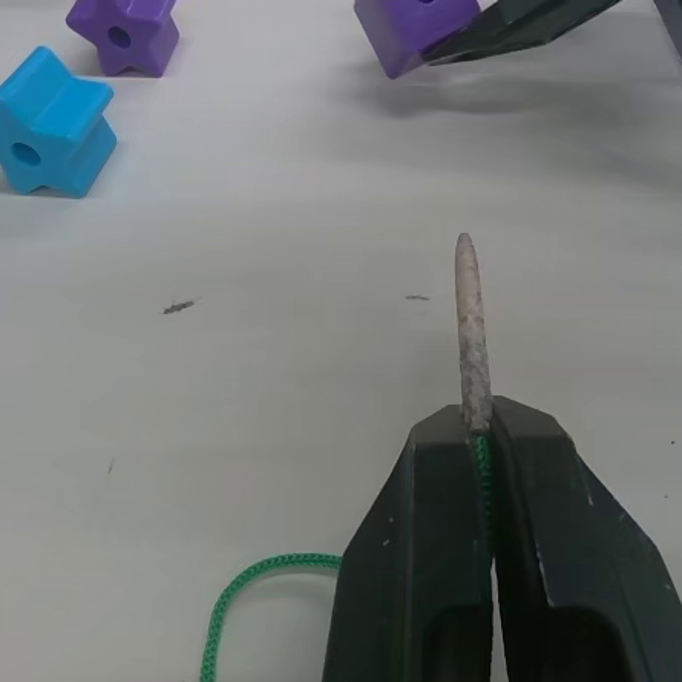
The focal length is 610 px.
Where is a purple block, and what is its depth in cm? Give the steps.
Position in the image: (135, 34)
Edges: (85, 38), (178, 38)
Size in the image = 178 - 85 = 93 px
Physical size ≈ 3.4 cm
Distance from the camera = focal length * physical size / size in the image = 610 * 3.4 / 93 = 22.3 cm
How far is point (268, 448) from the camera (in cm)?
13.8
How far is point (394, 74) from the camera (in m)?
0.214
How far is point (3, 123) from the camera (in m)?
0.168
